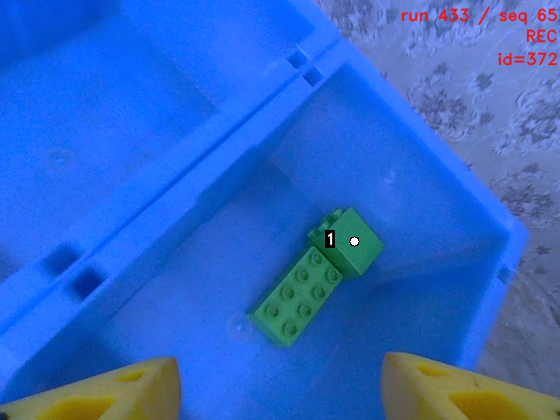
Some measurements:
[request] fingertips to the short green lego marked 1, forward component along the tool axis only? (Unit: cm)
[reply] roughly 15.8 centimeters
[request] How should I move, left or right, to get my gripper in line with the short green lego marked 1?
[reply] right
